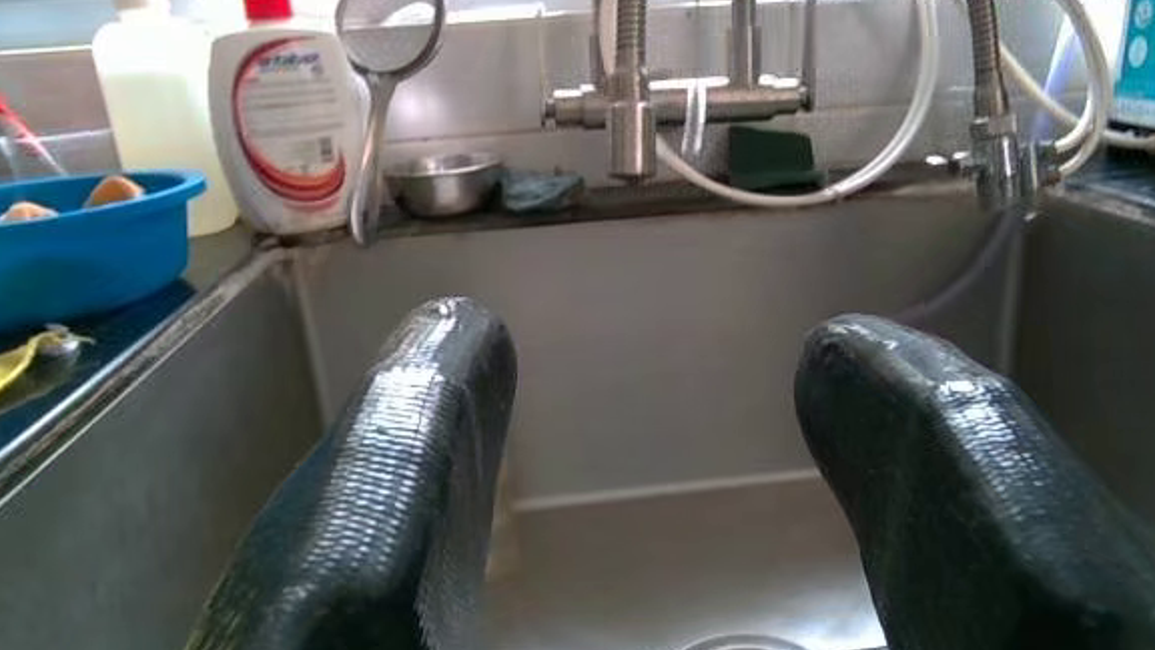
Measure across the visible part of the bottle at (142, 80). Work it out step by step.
Real size ≈ 6.8 cm
Edge pixels: (100, 87), (205, 70)
Size in pixels = sqrt((205 - 100)^2 + (87 - 70)^2) = 106 px
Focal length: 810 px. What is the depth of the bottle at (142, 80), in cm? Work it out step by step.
Distance from the camera = focal length * real size / size in pixels = 810 * 6.8 / 106 = 52.0 cm
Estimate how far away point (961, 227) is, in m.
0.56
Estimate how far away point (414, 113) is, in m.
0.56
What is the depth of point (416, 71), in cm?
53.0
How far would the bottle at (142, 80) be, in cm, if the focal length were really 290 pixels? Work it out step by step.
Distance from the camera = focal length * real size / size in pixels = 290 * 6.8 / 106 = 18.6 cm
